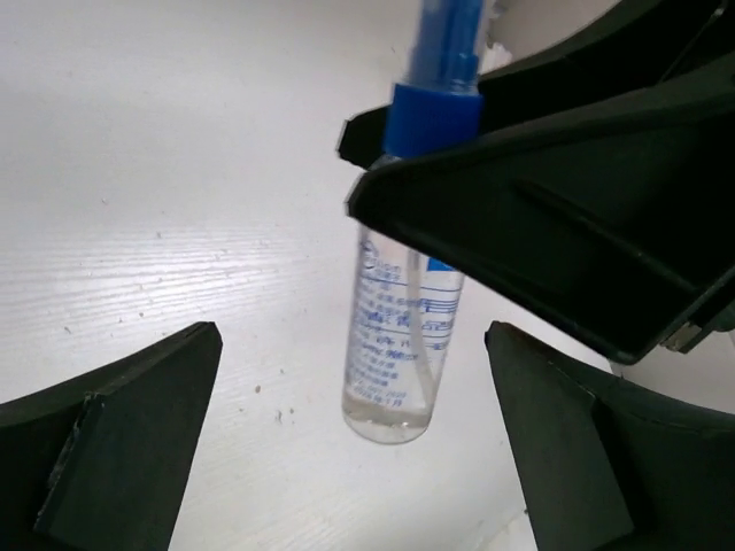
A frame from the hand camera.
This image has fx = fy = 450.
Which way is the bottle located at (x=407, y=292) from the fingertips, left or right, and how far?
Looks like 1.5 centimeters to the right.
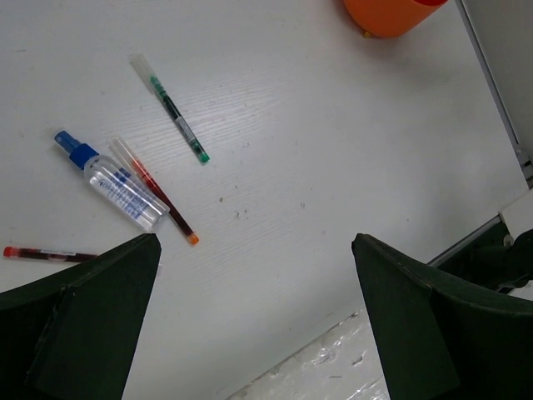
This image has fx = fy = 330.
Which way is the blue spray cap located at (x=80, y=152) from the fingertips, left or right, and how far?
Looks like 17.6 centimeters to the left.
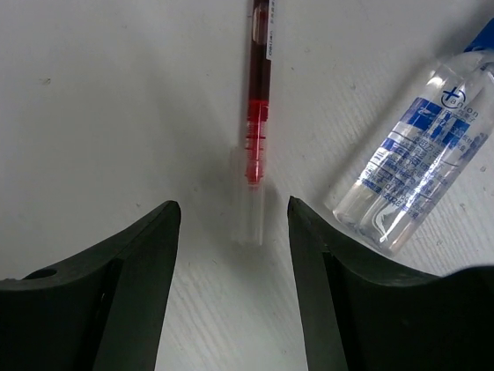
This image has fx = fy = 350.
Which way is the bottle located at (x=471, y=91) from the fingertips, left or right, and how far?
Looks like 9.6 centimeters to the right.
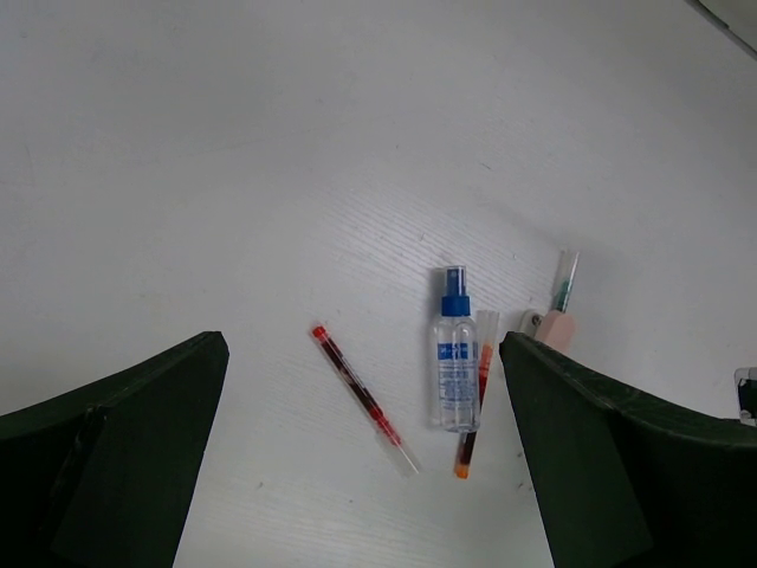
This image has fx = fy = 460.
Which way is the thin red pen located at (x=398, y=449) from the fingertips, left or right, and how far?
Looks like 1.9 centimeters to the right.
